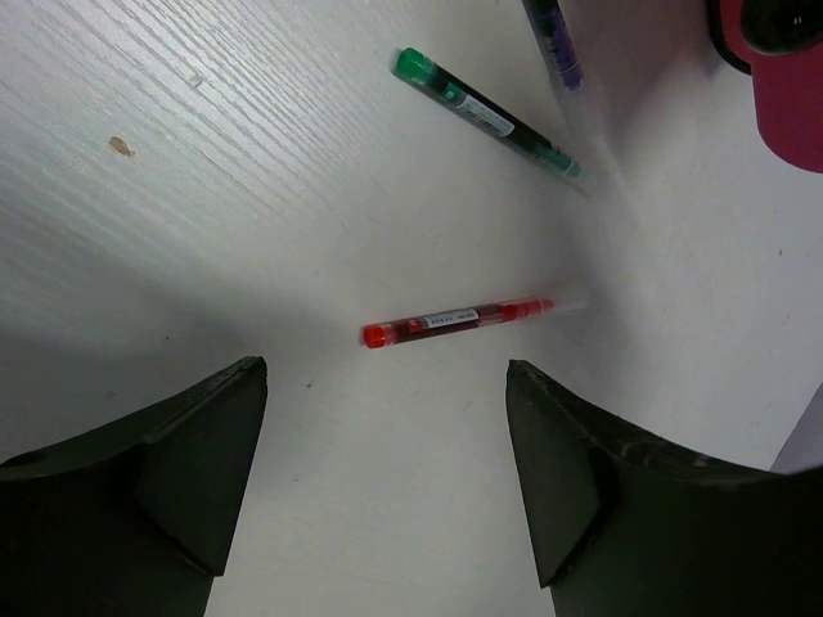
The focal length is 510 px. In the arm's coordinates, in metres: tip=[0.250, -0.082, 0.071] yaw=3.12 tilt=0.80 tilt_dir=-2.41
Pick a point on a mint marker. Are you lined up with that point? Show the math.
Mint marker: at (416, 70)
Going straight down, the gripper lands at: (294, 310)
Gap right in the image ≈ 0.050 m
Gap up in the image ≈ 0.085 m
Image right, in the arm's axes = (cos(yaw), sin(yaw)) = (cos(3.12), sin(3.12)) = (-1.000, 0.022)
Image up, in the arm's axes = (-sin(yaw), cos(yaw)) = (-0.022, -1.000)
Move = gap right × image right + gap up × image up = 0.050 × (-1.000, 0.022) + 0.085 × (-0.022, -1.000) = (-0.052, -0.084) m
Target = tip + move = (0.250, -0.082) + (-0.052, -0.084) = (0.198, -0.166) m
Distance to move = √((-0.052)² + (-0.084)²) = 0.099 m
Lined up (within 0.02 m)? 0.099 ≥ 0.02, so no
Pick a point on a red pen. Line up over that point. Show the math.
Red pen: at (378, 334)
Going straight down, the gripper lands at: (294, 310)
Gap right in the image ≈ 0.034 m
Gap up in the image ≈ -0.017 m
Image right, in the arm's axes = (cos(yaw), sin(yaw)) = (cos(3.12), sin(3.12)) = (-1.000, 0.022)
Image up, in the arm's axes = (-sin(yaw), cos(yaw)) = (-0.022, -1.000)
Move = gap right × image right + gap up × image up = 0.034 × (-1.000, 0.022) + (-0.017) × (-0.022, -1.000) = (-0.034, 0.018) m
Target = tip + move = (0.250, -0.082) + (-0.034, 0.018) = (0.216, -0.064) m
Distance to move = √((-0.034)² + 0.018²) = 0.038 m
Lined up already (within 0.02 m)? 0.038 ≥ 0.02, so no
